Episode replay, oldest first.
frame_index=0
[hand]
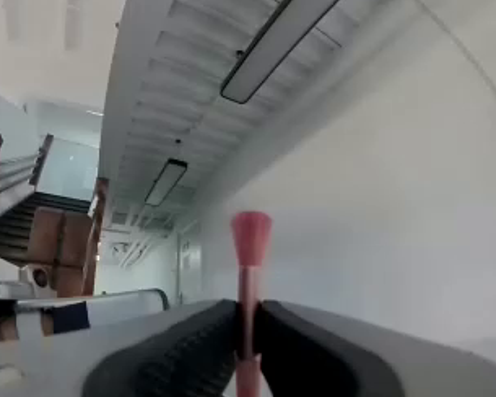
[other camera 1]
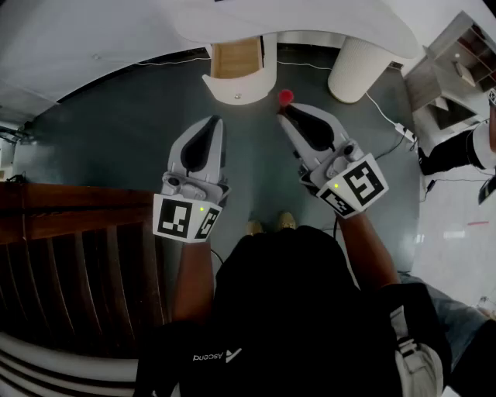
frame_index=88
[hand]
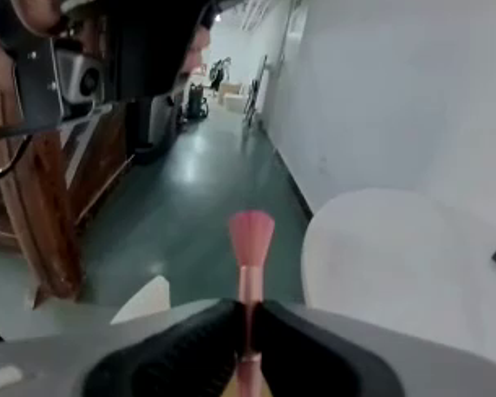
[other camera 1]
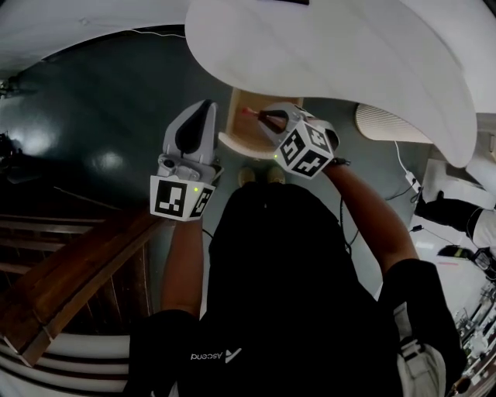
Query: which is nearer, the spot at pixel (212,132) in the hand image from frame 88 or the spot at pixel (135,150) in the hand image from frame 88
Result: The spot at pixel (135,150) in the hand image from frame 88
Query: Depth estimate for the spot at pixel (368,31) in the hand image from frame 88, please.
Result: Around 1.19 m
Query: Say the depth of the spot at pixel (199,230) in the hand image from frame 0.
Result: Around 3.53 m
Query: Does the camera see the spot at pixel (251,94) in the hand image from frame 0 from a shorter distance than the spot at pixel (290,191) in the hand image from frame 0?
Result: Yes
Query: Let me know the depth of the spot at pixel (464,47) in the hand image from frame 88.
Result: Around 0.60 m
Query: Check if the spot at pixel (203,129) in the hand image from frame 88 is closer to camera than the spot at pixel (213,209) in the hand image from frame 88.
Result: No
